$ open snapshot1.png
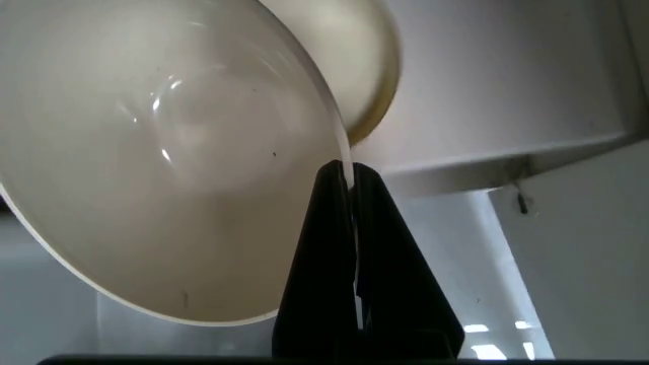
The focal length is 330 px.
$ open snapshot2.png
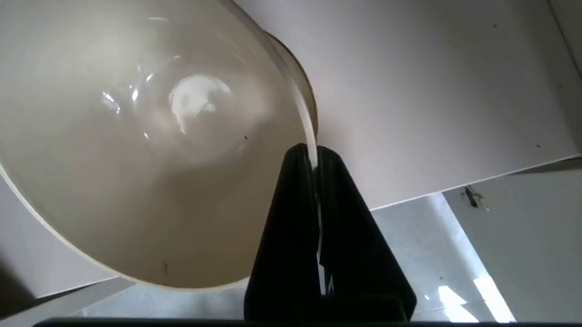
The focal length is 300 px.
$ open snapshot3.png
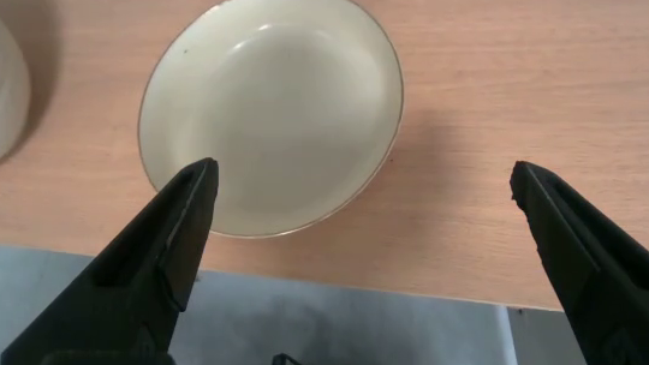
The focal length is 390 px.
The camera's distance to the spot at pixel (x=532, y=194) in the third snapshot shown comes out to 111mm.
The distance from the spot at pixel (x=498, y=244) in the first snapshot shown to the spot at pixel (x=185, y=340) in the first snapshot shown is 649mm.
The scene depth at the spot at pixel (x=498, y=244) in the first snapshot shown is 599mm.
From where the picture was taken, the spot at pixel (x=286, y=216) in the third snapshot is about 205mm away.
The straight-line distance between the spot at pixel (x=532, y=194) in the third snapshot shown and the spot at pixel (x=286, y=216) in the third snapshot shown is 124mm.
